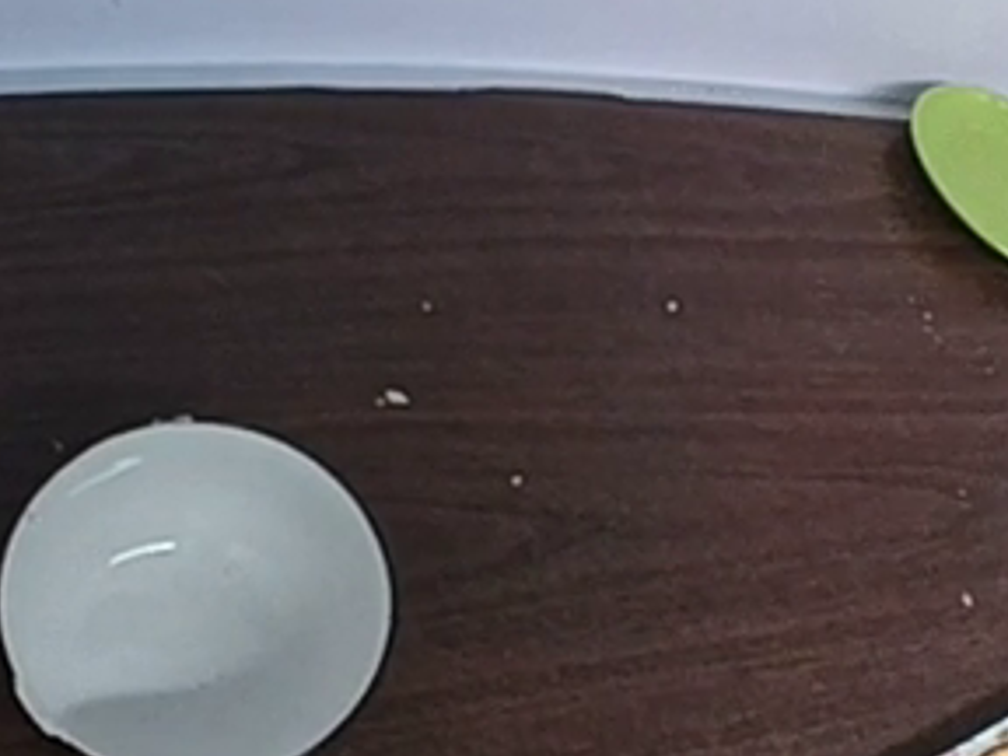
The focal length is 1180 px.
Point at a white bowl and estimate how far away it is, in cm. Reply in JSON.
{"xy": [197, 607], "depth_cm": 36.7}
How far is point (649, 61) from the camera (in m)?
0.593
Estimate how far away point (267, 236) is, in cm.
48.3
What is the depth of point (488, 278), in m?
0.488
